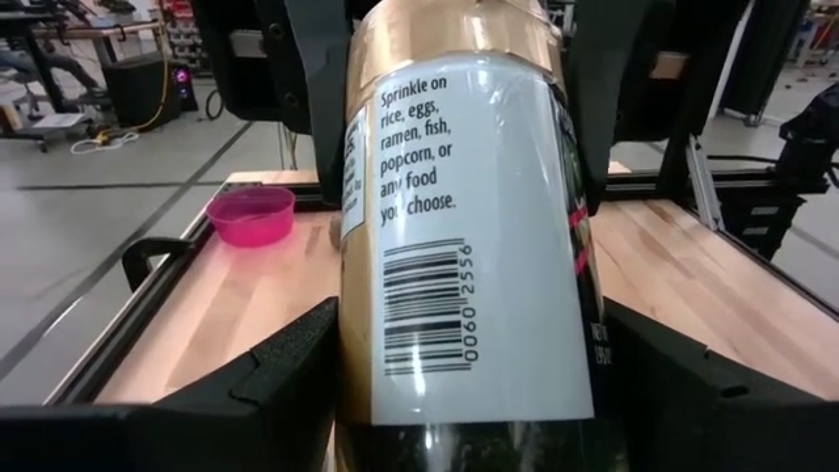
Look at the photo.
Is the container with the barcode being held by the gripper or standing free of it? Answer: Held by the gripper
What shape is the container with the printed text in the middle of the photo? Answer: It is roughly cylindrical, like a jar or bottle.
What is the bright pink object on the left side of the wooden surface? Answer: Bowl
the white label at (467,236) how wide
Reply in plain English. Answer: The real width of the white label at (467,236) is roughly 3.7cm.
